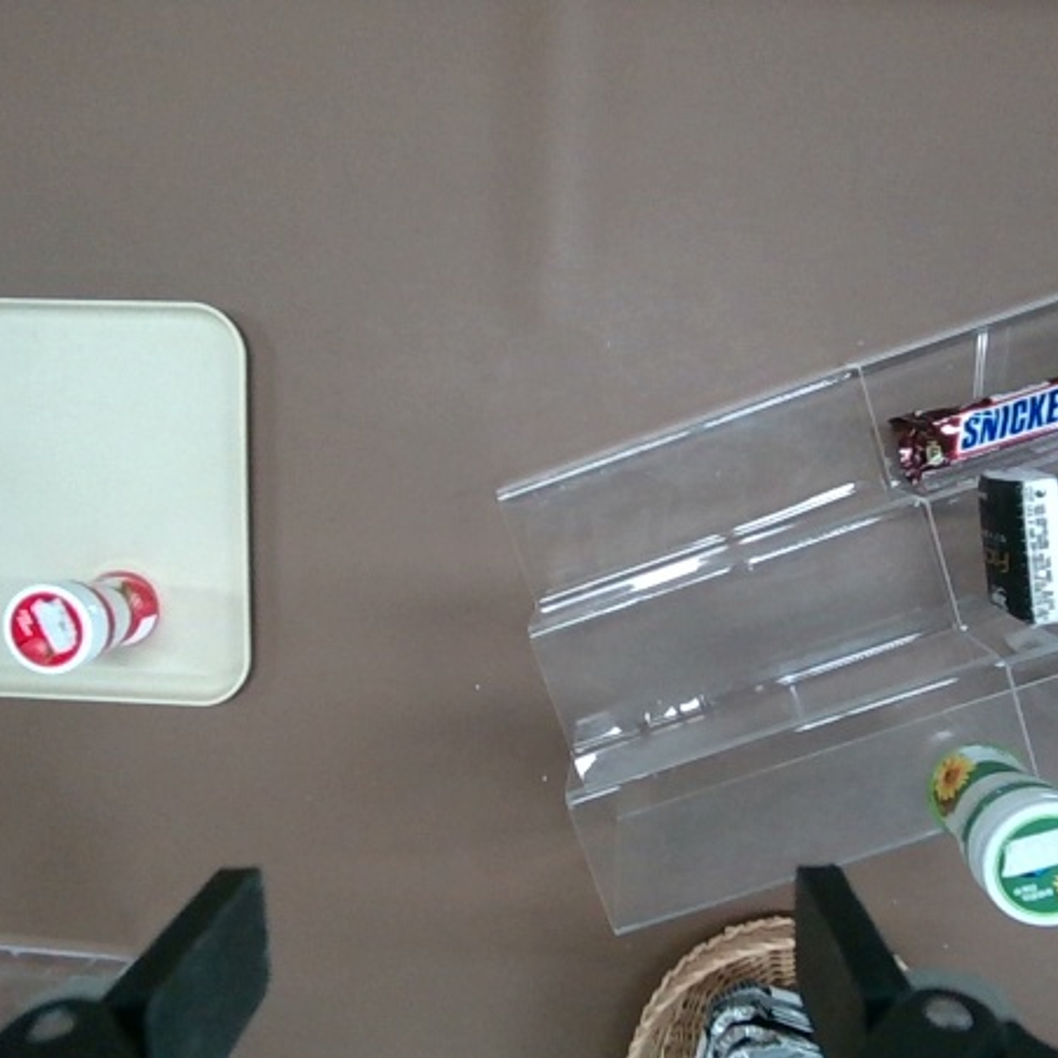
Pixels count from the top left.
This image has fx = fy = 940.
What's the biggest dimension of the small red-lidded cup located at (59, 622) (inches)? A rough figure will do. 3 inches
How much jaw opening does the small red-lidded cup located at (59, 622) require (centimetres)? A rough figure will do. 5 centimetres
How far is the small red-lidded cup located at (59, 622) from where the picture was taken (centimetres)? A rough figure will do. 52 centimetres
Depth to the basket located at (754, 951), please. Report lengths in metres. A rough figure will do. 0.57 metres
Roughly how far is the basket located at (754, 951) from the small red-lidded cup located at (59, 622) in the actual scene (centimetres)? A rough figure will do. 45 centimetres
